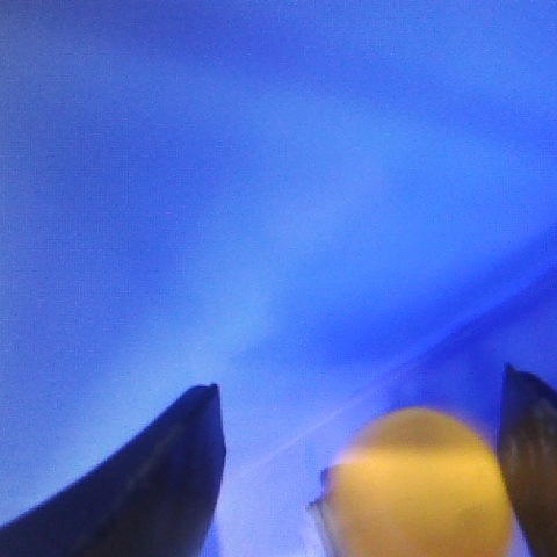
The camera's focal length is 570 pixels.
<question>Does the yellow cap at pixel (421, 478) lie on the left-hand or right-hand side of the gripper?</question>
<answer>right</answer>
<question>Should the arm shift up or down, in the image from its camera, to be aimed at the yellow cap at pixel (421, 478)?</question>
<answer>down</answer>
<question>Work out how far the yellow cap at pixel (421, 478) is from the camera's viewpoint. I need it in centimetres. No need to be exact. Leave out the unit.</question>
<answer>13</answer>
